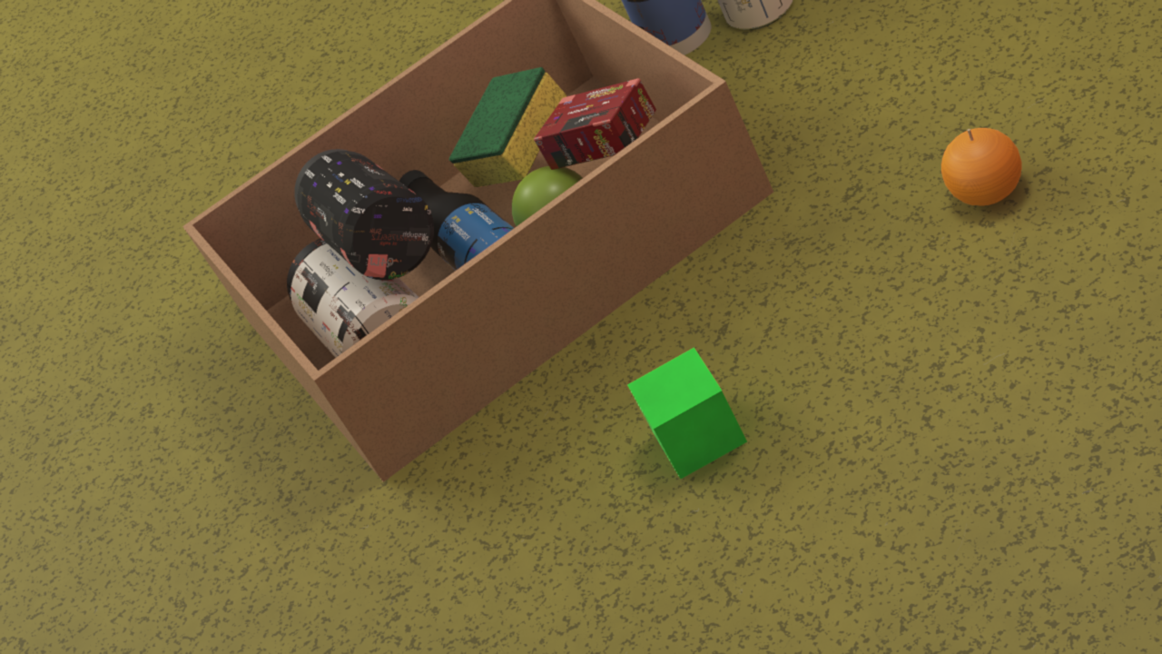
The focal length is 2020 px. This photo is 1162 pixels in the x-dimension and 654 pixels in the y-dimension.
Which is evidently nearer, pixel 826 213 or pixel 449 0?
pixel 826 213

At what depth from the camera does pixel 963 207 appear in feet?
5.148

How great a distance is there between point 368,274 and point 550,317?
0.492 feet

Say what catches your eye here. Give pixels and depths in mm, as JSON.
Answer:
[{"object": "cube", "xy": [687, 412], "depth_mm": 1446}, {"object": "sponge", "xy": [506, 127], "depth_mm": 1708}]

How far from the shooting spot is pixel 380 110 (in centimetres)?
179.8

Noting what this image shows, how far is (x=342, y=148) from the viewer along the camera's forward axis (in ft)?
5.893

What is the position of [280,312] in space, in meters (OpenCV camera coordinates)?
(-0.270, -0.013, 1.819)

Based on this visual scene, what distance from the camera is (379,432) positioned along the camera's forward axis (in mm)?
1582

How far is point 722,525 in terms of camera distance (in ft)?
4.693

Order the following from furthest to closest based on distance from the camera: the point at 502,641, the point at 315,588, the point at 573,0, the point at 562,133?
the point at 573,0 → the point at 562,133 → the point at 315,588 → the point at 502,641

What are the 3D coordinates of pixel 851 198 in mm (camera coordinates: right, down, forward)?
(218, -104, 1629)

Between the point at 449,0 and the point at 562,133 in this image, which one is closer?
the point at 562,133

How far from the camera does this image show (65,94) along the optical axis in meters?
2.293

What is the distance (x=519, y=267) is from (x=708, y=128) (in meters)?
0.189

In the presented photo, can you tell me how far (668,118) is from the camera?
5.227ft

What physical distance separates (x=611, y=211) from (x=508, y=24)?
0.993 feet

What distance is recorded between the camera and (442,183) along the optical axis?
1864 millimetres

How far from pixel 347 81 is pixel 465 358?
57.2 cm
